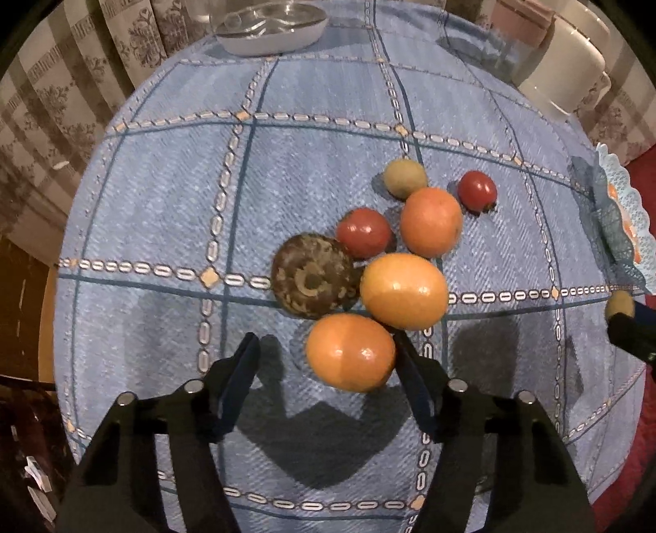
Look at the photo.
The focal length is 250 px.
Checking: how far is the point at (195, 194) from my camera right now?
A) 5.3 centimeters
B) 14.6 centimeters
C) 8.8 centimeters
B)
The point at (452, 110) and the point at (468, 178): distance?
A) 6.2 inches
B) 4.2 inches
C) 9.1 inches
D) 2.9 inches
B)
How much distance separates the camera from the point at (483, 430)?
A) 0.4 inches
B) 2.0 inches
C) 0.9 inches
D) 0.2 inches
B)
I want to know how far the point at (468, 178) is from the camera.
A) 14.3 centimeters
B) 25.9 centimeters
A)
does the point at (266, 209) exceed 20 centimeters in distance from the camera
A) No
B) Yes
A)
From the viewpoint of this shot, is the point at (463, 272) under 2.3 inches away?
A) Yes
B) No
B)
